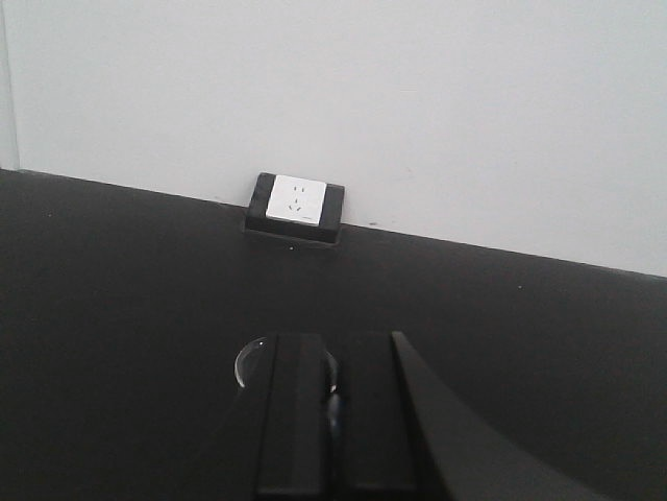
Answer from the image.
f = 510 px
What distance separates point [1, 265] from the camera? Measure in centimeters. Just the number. 61.9
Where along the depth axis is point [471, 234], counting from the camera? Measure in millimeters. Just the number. 870
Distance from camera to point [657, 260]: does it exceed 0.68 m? Yes
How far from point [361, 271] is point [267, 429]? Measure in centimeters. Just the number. 65.2
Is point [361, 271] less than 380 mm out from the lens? No
